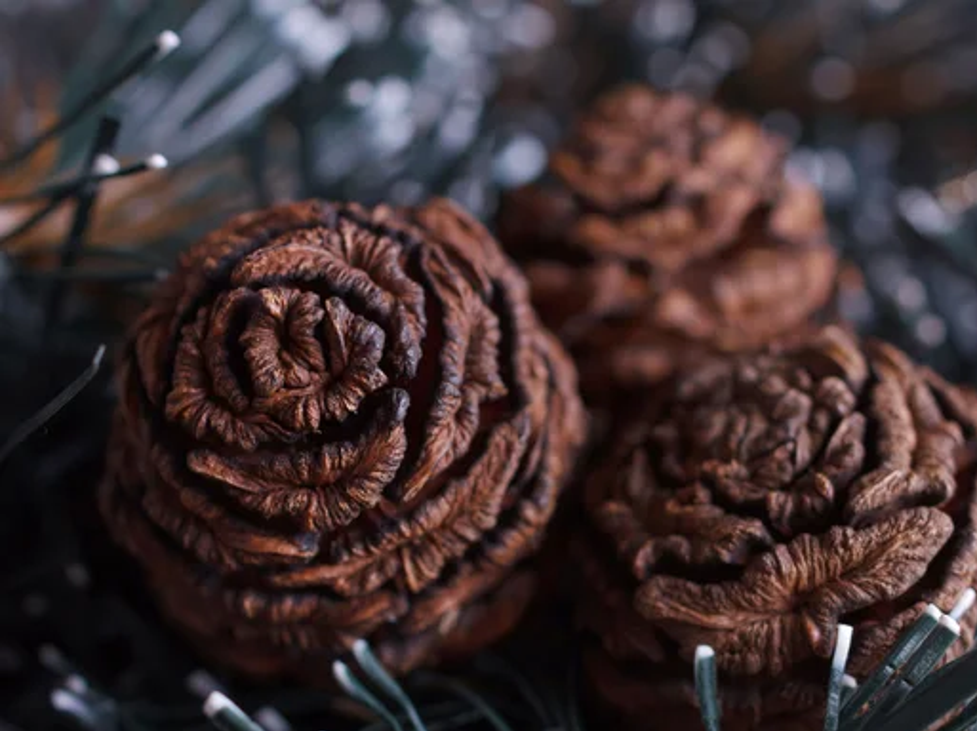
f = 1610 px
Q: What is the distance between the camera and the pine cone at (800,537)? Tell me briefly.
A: The camera is 4.5 in from the pine cone at (800,537).
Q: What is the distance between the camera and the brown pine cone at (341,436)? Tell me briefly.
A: The camera is 4.5 in from the brown pine cone at (341,436).
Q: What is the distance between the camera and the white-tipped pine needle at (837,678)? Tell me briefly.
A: The camera is 4.3 in from the white-tipped pine needle at (837,678).
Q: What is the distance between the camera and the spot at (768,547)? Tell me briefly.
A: The camera is 4.6 in from the spot at (768,547).
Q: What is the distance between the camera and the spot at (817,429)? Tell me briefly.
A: The camera is 4.8 in from the spot at (817,429).
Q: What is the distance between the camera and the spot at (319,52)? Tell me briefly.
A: The camera is 6.0 in from the spot at (319,52).
